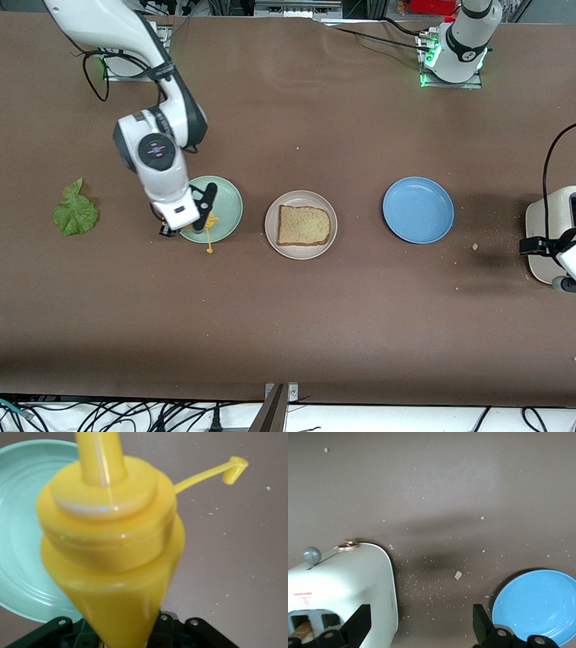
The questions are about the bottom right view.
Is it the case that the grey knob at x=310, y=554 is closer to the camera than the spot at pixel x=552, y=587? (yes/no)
yes
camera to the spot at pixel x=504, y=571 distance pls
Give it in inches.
14.8 inches
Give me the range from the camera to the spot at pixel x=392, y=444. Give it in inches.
12.9 inches
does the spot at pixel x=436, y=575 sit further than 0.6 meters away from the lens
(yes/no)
no
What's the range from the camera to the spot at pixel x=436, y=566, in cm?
37.8 centimeters
